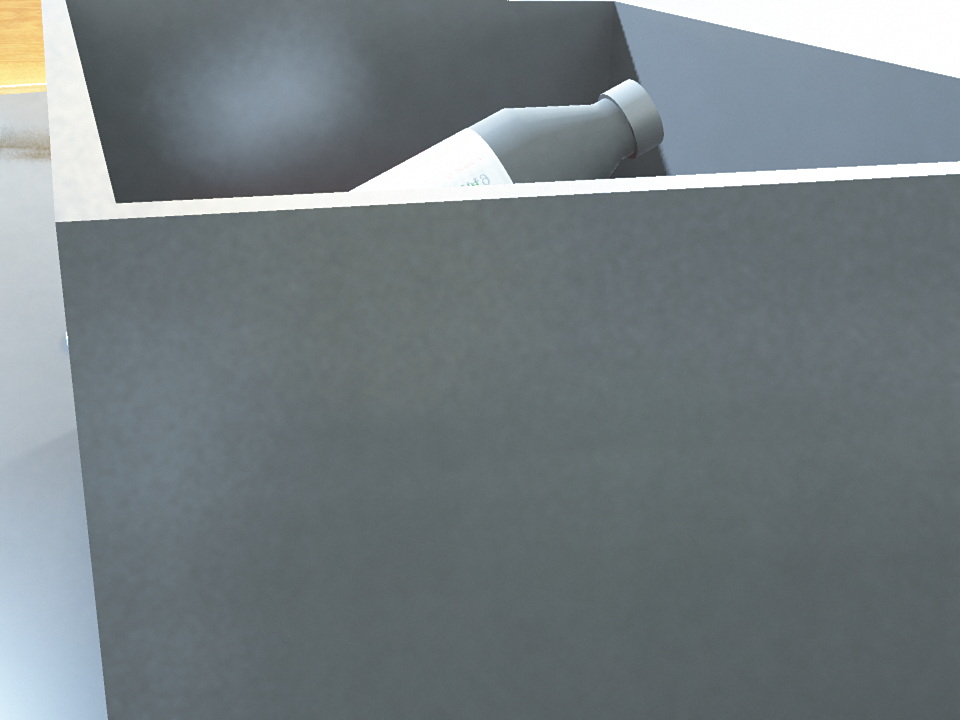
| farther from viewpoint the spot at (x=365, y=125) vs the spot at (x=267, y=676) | spot at (x=365, y=125) |
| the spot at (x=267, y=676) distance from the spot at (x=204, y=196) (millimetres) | 392 |
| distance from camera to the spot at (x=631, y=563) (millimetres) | 261 |
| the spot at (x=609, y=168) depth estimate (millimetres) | 474 |
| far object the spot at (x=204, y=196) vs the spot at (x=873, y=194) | spot at (x=204, y=196) |
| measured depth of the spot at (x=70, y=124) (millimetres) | 266 |
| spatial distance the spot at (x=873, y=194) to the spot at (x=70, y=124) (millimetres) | 180 |
